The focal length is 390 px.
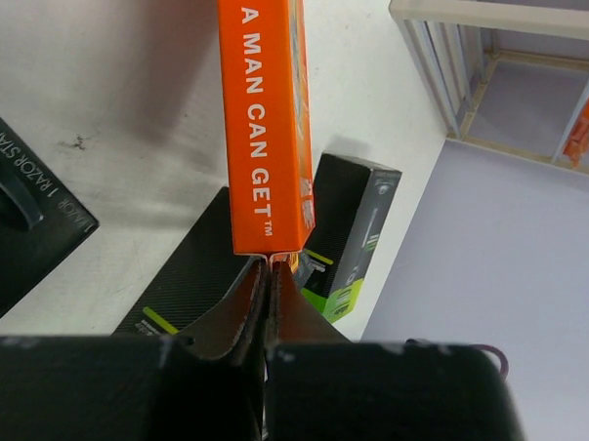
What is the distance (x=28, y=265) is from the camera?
0.423 ft

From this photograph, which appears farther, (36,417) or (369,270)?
(369,270)

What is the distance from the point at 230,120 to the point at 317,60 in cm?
21.4

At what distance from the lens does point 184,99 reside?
0.733 ft

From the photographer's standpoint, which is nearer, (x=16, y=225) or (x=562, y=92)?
(x=16, y=225)

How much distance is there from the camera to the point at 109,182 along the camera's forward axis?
204 mm

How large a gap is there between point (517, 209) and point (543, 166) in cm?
9.4

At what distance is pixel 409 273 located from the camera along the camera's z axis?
83.7 cm

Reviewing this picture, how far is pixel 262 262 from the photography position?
137 millimetres

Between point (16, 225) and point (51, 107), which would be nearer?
point (16, 225)

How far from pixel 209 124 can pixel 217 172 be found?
1.41 inches

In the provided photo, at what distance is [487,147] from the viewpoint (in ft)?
2.395

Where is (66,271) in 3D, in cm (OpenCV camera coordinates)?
(-12.2, 2.7, 20.2)

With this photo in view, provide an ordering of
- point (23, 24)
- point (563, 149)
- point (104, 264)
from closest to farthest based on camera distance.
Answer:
point (23, 24)
point (104, 264)
point (563, 149)

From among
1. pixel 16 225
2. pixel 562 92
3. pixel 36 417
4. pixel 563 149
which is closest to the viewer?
pixel 36 417

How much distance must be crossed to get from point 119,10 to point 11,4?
0.045 m

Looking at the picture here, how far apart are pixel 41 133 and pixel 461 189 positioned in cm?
78.7

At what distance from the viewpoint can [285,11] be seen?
126mm

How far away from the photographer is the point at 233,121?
0.132 meters

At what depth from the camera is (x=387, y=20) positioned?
38.9cm

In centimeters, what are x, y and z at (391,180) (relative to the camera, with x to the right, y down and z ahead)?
(10.3, -4.2, 41.2)

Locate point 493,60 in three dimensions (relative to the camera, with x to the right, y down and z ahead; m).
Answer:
(0.385, -0.311, 0.745)

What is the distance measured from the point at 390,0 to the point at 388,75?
81mm
